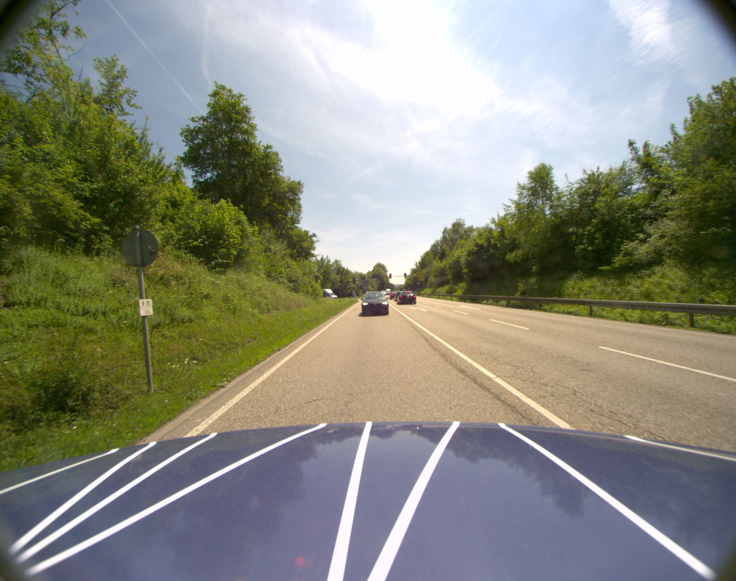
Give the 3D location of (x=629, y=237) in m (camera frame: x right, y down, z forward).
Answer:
(15.53, -3.37, 15.45)

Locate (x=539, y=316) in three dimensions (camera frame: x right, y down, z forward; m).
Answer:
(9.05, 1.22, 13.80)

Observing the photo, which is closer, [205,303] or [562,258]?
[205,303]

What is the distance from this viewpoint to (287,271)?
74.0 feet

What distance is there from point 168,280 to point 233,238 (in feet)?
17.0

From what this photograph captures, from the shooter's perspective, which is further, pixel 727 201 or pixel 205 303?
pixel 727 201

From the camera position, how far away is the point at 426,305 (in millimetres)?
24835

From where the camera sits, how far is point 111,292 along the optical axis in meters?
5.91

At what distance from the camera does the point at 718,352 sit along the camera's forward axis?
5943mm

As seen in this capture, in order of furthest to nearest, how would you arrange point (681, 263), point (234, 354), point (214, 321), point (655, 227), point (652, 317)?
point (655, 227), point (681, 263), point (652, 317), point (214, 321), point (234, 354)

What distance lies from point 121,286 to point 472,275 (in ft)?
123

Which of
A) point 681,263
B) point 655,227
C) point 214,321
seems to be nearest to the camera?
point 214,321

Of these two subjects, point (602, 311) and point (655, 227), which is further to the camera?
point (655, 227)

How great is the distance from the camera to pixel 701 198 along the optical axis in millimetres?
10984

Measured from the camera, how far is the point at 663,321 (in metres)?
9.57

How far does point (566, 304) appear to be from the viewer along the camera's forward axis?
14181 millimetres

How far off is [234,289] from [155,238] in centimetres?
351

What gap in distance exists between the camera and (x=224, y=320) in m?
8.30

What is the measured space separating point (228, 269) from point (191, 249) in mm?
2129

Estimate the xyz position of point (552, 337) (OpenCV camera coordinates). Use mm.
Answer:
(5789, 1390, 8186)

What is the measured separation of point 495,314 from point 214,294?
1444cm

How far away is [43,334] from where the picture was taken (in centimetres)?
415

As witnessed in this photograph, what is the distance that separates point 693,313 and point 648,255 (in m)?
6.66
